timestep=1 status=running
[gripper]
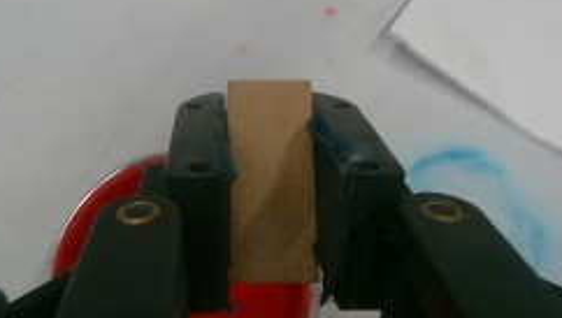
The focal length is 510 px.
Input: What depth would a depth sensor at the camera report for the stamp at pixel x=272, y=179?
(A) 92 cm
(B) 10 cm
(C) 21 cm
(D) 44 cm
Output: B
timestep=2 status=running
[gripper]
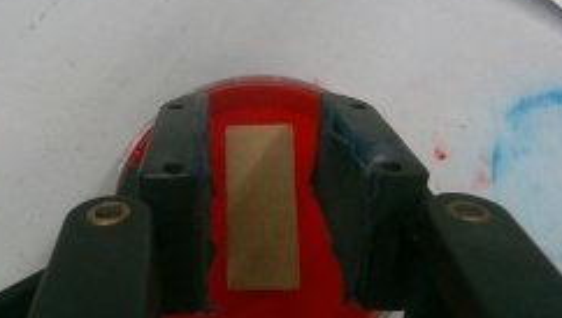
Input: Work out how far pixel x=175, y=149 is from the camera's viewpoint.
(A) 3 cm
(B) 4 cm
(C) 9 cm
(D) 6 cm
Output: C
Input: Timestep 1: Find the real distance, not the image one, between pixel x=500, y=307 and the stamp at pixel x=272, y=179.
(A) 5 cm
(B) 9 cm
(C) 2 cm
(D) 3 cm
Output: A
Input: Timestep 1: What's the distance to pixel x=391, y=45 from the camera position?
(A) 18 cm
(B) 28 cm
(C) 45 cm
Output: A
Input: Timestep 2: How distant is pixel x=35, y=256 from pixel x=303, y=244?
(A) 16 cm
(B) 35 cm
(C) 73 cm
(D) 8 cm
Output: D
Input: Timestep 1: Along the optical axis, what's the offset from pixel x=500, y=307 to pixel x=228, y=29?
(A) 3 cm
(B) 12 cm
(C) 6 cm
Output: B
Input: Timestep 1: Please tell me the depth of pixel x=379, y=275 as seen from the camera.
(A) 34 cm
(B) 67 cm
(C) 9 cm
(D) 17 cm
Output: C
